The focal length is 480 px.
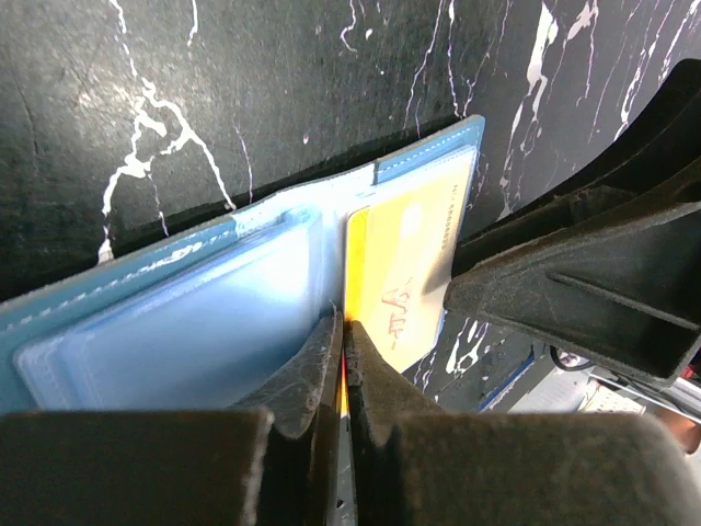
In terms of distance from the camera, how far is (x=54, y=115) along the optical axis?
7.5 centimetres

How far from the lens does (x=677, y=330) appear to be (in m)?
0.156

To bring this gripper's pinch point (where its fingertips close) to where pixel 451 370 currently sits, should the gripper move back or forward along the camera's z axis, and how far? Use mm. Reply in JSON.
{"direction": "forward", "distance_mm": 120}

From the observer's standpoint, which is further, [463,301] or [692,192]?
[463,301]

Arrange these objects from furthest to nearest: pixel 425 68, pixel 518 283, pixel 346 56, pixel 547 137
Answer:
pixel 547 137
pixel 518 283
pixel 425 68
pixel 346 56

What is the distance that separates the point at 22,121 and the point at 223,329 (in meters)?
0.060

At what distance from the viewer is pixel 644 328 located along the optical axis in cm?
16.5

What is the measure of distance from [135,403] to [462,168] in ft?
0.401

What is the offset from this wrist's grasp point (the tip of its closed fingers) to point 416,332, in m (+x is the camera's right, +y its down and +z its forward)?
(0.029, 0.009, 0.042)

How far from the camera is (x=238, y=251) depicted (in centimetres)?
10.9

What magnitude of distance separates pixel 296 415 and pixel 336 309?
70 mm

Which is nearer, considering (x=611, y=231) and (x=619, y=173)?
(x=611, y=231)

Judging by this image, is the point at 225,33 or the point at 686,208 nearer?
the point at 225,33

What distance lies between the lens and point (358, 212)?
0.432 feet

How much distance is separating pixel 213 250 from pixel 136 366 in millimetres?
29

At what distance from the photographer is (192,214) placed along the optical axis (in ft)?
0.331

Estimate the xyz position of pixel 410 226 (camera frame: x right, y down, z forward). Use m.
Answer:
(0.019, -0.012, 0.153)

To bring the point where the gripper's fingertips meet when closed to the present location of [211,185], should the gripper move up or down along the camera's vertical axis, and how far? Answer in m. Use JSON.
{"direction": "up", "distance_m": 0.036}

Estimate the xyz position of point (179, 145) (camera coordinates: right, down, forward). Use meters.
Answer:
(-0.033, -0.023, 0.092)

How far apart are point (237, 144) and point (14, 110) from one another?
0.041 metres

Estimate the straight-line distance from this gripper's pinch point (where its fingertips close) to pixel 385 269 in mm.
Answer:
22

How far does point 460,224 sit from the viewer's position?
0.178 m

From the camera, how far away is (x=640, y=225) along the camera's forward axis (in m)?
0.143

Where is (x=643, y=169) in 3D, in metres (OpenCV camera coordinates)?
(0.106, -0.034, 0.170)

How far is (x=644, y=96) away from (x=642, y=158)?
0.542ft

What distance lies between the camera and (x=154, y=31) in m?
0.080

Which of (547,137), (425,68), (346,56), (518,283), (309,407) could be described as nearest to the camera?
(309,407)
